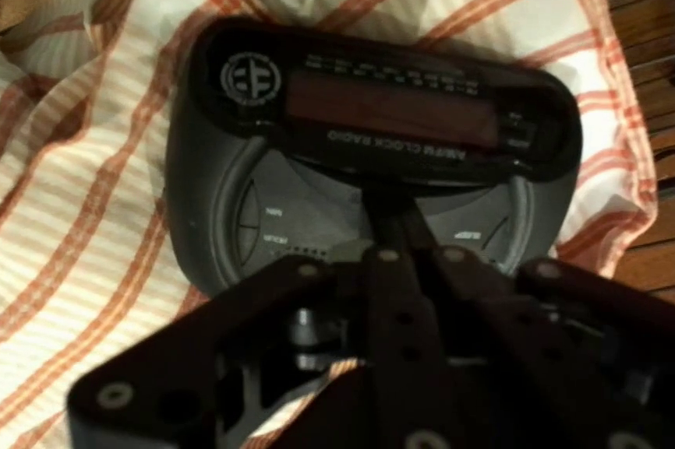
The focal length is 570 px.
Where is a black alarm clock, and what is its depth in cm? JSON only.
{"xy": [319, 115], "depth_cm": 17.9}
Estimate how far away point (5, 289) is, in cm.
19.4
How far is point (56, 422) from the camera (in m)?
0.08
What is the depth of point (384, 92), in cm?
18.5
